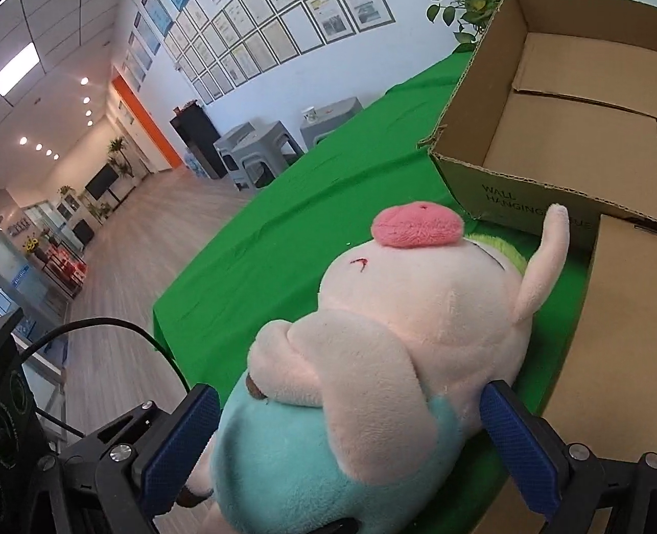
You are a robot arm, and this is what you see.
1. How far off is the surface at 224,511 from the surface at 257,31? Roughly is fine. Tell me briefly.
Approximately 8ft.
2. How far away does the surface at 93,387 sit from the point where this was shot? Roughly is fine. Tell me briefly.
Approximately 7ft.
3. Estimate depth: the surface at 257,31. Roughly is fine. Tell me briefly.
Roughly 6ft.
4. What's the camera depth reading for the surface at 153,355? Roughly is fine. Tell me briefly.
Estimated at 6ft.
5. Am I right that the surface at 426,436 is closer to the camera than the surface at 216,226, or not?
yes
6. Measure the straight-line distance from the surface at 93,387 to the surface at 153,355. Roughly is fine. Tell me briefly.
roughly 3ft
